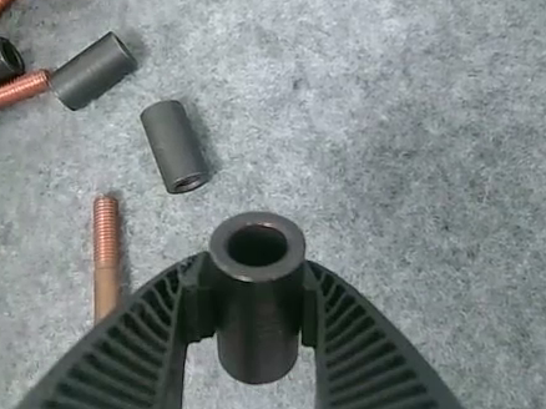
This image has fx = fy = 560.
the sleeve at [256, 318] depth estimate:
11.7 cm
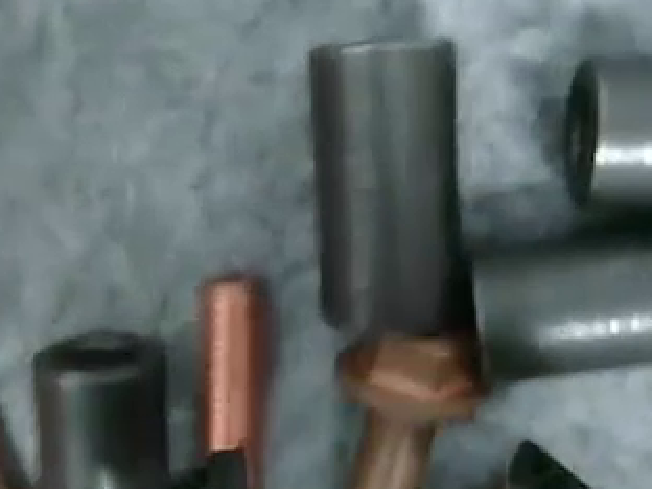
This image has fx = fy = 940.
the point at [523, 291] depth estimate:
11.4 cm
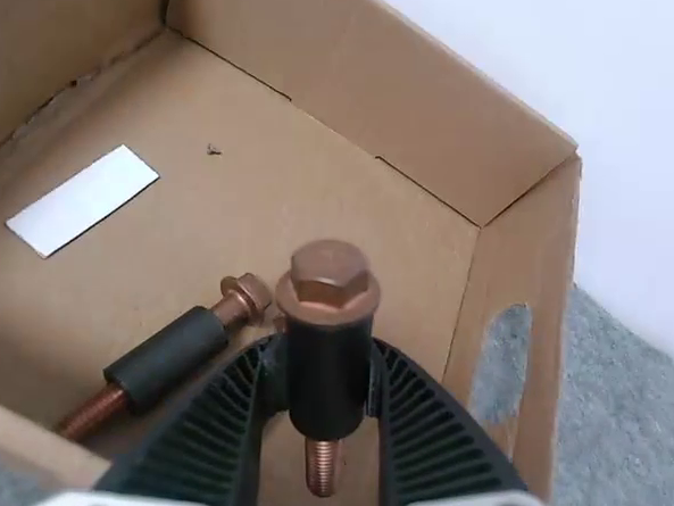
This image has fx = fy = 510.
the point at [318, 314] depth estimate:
10.5 cm
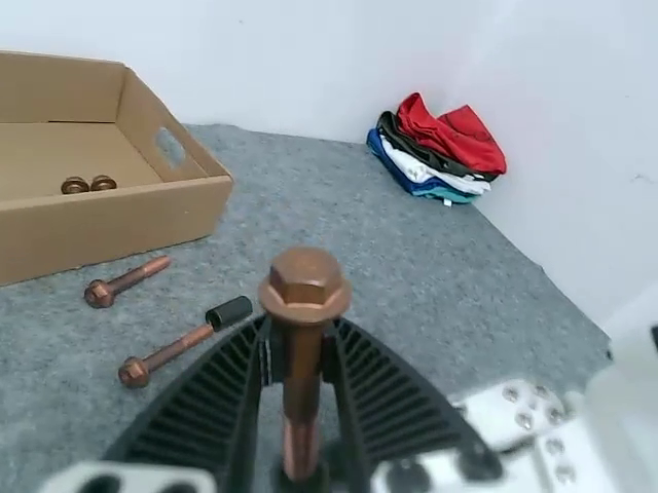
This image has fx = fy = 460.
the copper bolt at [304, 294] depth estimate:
11.5 cm
